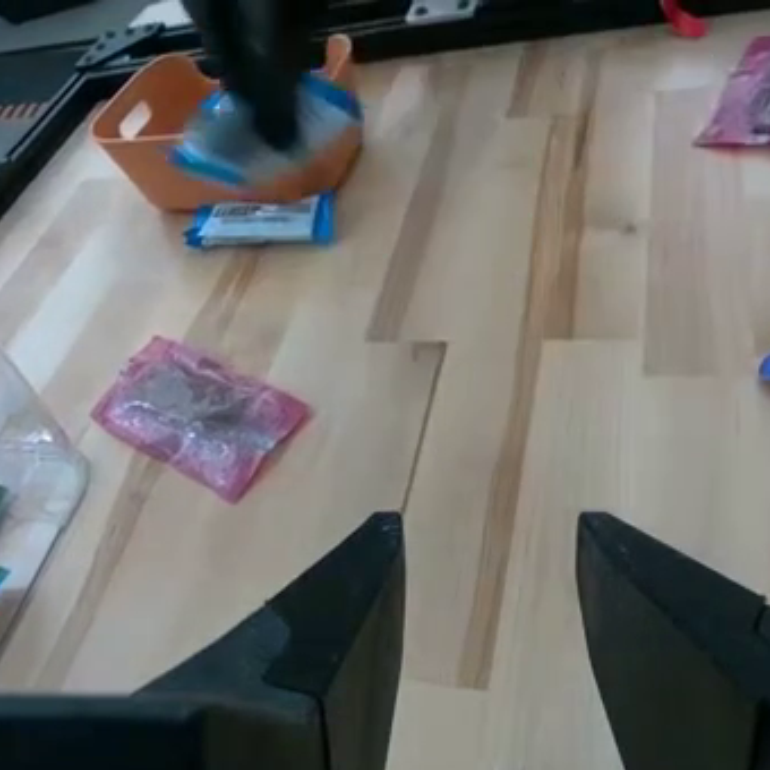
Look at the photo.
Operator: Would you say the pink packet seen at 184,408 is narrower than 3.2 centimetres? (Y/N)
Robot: N
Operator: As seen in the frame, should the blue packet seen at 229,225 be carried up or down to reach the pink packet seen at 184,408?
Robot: down
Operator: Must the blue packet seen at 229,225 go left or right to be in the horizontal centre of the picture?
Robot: right
